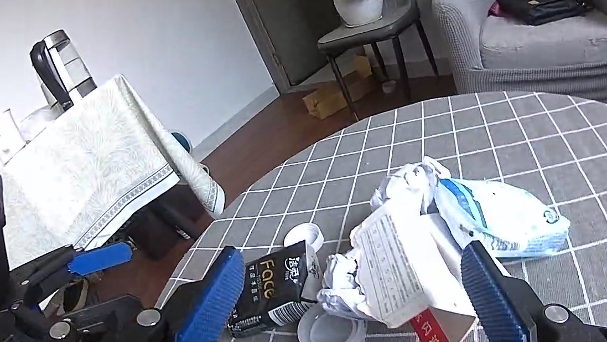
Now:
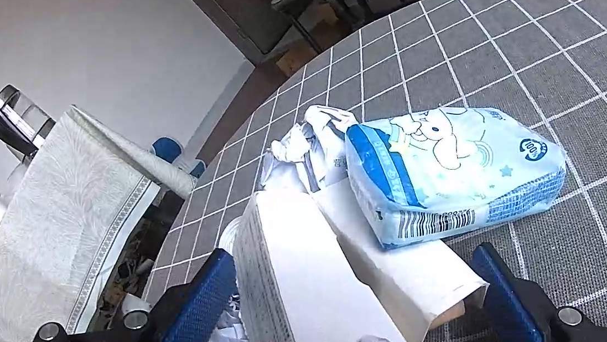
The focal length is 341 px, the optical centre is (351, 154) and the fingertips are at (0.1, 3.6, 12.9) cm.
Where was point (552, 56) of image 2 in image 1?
[568, 163]
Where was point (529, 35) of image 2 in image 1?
[555, 143]
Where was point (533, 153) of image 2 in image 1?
[551, 219]
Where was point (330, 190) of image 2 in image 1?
[432, 216]
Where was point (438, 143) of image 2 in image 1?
[496, 201]
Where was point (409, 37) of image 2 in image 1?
[464, 121]
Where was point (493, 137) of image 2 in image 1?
[527, 205]
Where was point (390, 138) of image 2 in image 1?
[472, 192]
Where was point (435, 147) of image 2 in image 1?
[494, 203]
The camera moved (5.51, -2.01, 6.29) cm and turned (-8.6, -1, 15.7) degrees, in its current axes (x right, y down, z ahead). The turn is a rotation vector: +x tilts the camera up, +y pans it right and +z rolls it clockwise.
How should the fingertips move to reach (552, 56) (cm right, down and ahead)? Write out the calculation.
Same point in image 1: (568, 163)
Lens distortion: too large to triangulate
Depth by eye ~ 15.8 cm
Right of the camera ~ 11.0 cm
Down from the camera ~ -5.4 cm
From the fingertips = (right, down, depth) - fingertips = (11.0, -5.4, 15.8) - (0.1, 3.6, 12.9) = (10.9, -9.0, 2.9) cm
If I closed now, would that point be between the fingertips? no
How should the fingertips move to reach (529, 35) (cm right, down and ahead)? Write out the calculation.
Same point in image 1: (555, 143)
Lens distortion: too large to triangulate
Depth by eye ~ 17.8 cm
Right of the camera ~ 10.8 cm
Down from the camera ~ -7.3 cm
From the fingertips = (right, down, depth) - fingertips = (10.8, -7.3, 17.8) - (0.1, 3.6, 12.9) = (10.7, -10.9, 4.9) cm
If I closed now, would that point be between the fingertips? no
